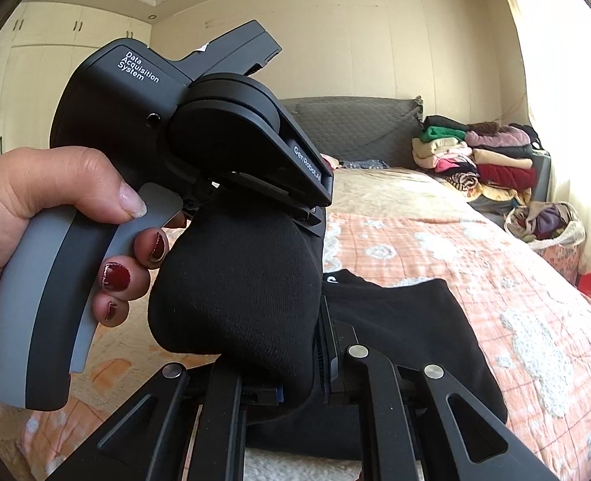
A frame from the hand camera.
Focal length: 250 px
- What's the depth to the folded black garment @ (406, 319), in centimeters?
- 24.5 centimeters
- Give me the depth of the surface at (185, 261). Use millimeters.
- 76 millimeters
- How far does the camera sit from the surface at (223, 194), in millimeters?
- 102 millimeters
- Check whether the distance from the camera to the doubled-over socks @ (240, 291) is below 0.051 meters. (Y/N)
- N
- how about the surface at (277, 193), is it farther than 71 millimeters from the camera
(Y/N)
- Y
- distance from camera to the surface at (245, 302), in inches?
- 2.9 inches
